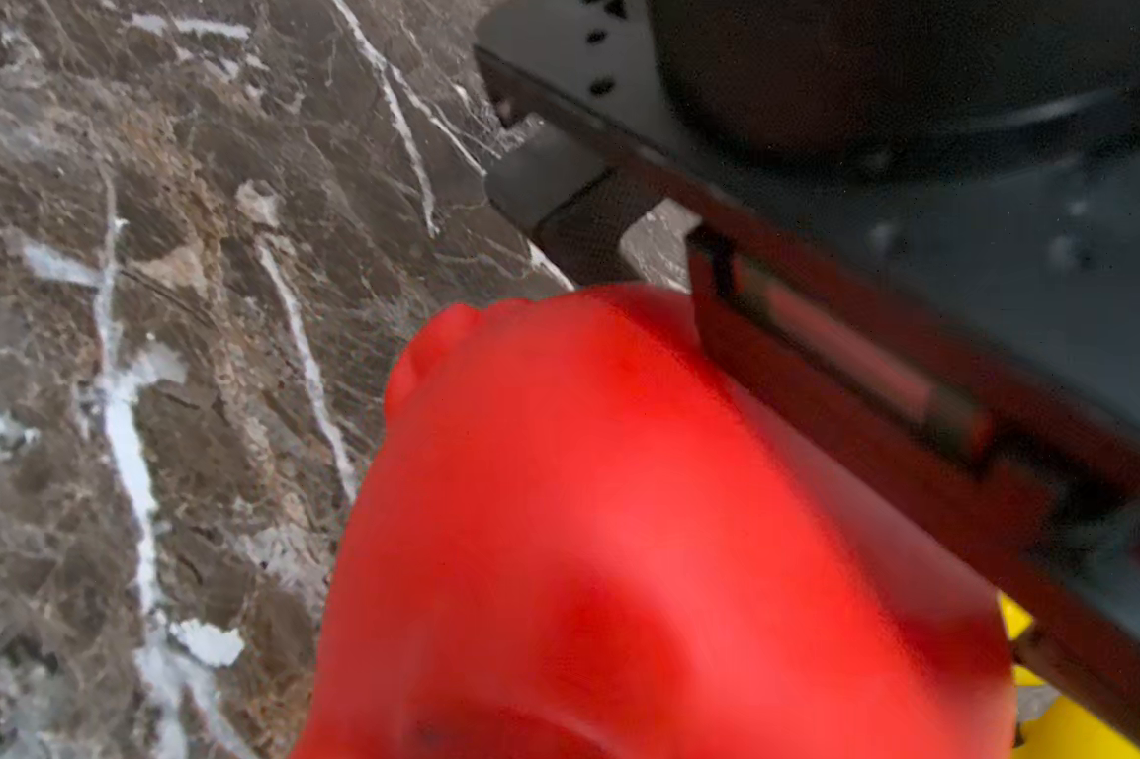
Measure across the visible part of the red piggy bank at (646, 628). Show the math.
True span ~ 9.1 cm
Edge pixels: (339, 553), (1013, 718)
Apparent span = sqrt((1013 - 339)**2 + (718 - 553)**2) = 694 px
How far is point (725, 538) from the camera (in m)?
0.075
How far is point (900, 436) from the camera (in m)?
0.062
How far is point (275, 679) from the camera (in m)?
0.129
